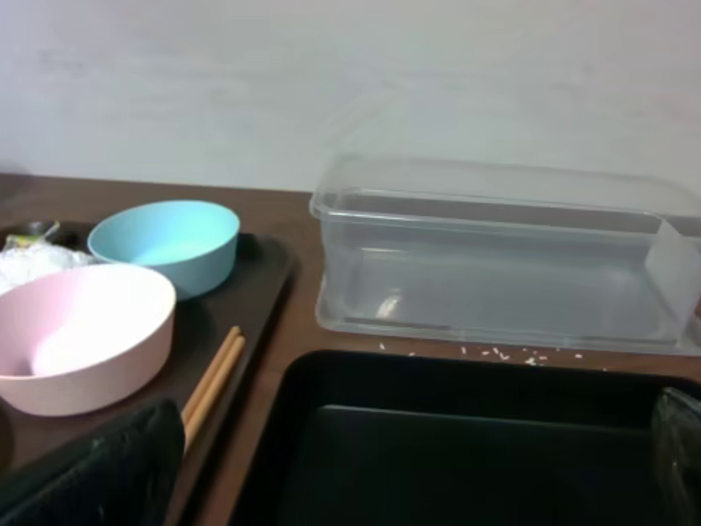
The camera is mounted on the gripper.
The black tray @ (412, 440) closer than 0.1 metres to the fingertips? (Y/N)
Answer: N
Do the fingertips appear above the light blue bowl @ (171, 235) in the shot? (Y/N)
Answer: N.
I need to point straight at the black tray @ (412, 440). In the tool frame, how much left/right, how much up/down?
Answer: You'd move 0.003 metres right and 0.151 metres down.
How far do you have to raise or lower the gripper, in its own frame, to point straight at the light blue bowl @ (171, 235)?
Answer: It's 0.094 metres down in the gripper's frame.
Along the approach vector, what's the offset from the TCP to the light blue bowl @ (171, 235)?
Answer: 0.346 metres from the fingertips.
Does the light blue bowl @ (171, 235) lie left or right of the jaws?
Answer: Hmm, left.
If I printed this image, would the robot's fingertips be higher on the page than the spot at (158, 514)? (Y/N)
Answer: Y.
